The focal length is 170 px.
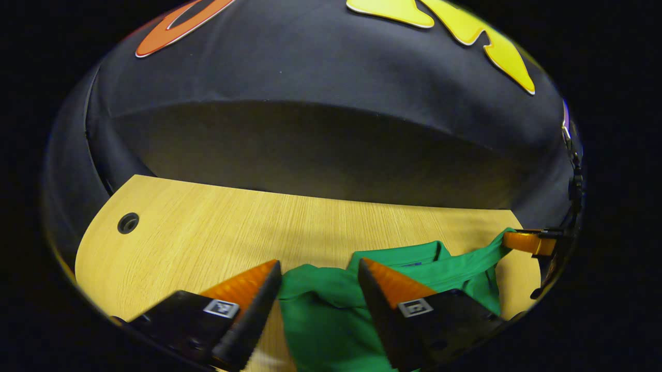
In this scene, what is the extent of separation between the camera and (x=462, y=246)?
0.709 feet

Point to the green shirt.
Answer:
(331, 310)

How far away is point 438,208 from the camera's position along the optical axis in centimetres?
28.8

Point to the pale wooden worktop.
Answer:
[207, 227]

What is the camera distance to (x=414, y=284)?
0.289 ft

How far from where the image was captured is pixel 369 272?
0.12 m

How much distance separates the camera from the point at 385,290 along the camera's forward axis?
0.09m

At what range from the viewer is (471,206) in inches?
11.86

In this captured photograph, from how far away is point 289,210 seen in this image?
24.9 cm
